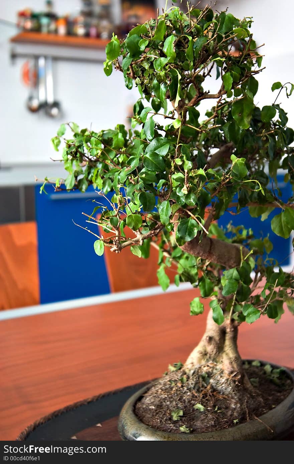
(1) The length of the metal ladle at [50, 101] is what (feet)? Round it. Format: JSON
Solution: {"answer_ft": 1}
